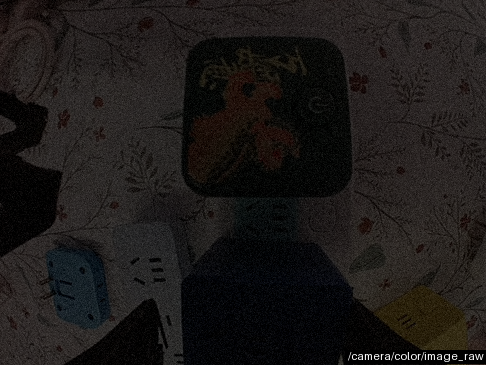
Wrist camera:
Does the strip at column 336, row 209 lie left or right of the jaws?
Right.

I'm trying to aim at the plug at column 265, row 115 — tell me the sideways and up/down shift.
Right 0.5 centimeters, then up 7.2 centimeters.

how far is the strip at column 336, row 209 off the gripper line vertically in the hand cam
Up 1.2 centimeters.

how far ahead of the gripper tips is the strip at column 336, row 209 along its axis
5.9 centimeters.

